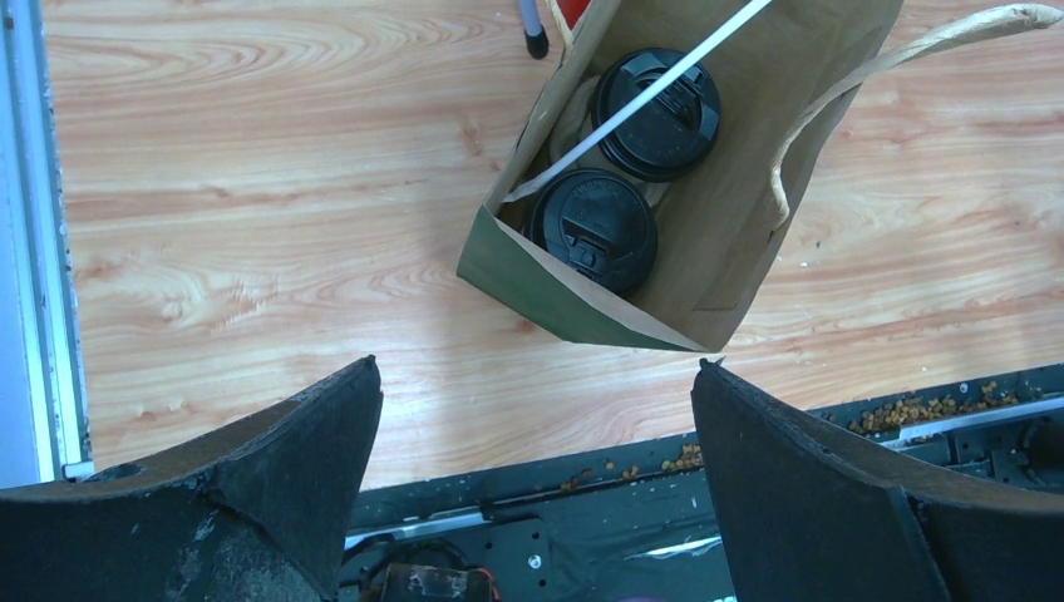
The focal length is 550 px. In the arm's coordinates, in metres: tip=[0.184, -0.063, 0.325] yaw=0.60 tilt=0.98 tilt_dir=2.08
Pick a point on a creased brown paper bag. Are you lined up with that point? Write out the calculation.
Creased brown paper bag: pixel (742, 213)
Going straight down, the gripper lands at: (483, 356)
Gap right in the picture ~ 0.119 m
Gap up in the picture ~ 0.076 m
Picture right, in the arm's axes = (cos(yaw), sin(yaw)) = (cos(0.60), sin(0.60)) = (0.825, 0.565)
Picture up, in the arm's axes = (-sin(yaw), cos(yaw)) = (-0.565, 0.825)
Move = gap right * picture right + gap up * picture up = 0.119 * (0.825, 0.565) + 0.076 * (-0.565, 0.825) = (0.055, 0.130) m
Target = tip + move = (0.184, -0.063) + (0.055, 0.130) = (0.239, 0.067) m
Distance to move = sqrt(0.055**2 + 0.130**2) = 0.141 m
Lined up (within 0.02 m)? 0.141 >= 0.02, so no
